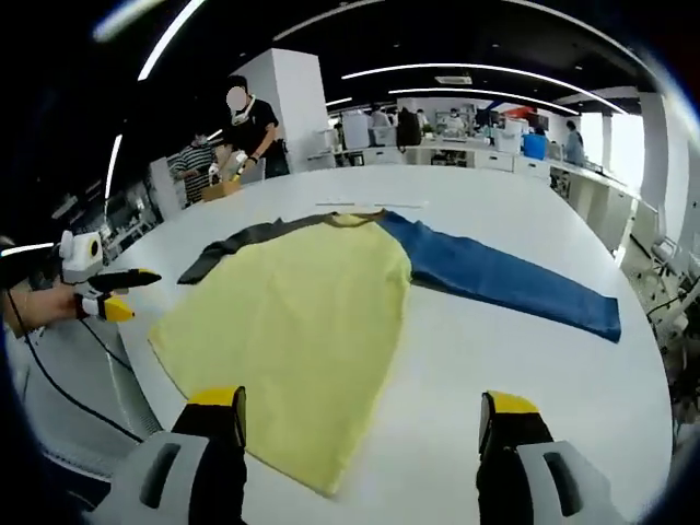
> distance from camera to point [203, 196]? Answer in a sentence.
It's about 1.160 metres away.
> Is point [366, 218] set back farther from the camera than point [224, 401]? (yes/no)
yes
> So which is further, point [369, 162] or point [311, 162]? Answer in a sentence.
I think point [311, 162].
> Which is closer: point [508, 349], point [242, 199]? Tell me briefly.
Point [508, 349], by the look of it.
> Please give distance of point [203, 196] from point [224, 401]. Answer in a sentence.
I get 1.552 metres.
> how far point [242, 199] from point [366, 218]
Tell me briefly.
Around 0.767 metres, point to point.
